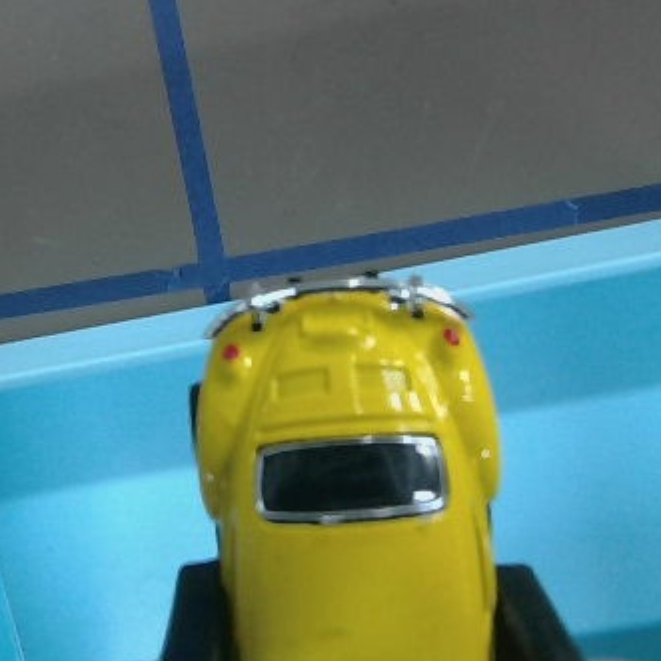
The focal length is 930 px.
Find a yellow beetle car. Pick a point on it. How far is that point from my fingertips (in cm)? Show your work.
Where the fingertips would meet: pixel (355, 618), depth ≈ 16.0 cm
Yellow beetle car: pixel (348, 448), depth ≈ 13.3 cm
Ahead = object depth - fingertip depth = 13.3 - 16.0 = -2.7 cm
Right of the fingertips ≈ -0.3 cm
Down from the fingertips ≈ -3.4 cm
Straight-line distance = √(ahead² + right² + down²) = √((-2.7)² + (-0.3)² + (-3.4)²) = 4.4 cm
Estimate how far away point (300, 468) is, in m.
0.133
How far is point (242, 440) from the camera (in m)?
0.139
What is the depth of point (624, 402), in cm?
35.0
